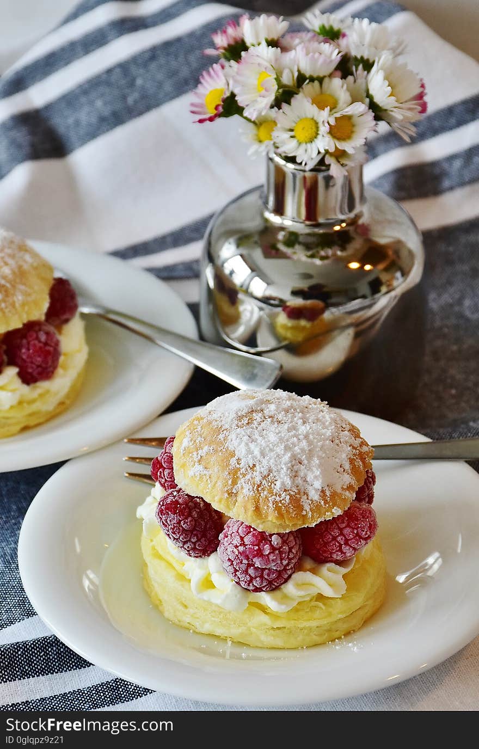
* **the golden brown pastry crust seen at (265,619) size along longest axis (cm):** 6.3
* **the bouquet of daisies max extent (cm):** 7.4
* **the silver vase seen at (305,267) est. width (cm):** 8.2
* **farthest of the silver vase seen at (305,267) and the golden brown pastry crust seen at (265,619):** silver vase
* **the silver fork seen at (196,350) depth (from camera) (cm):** 48.6
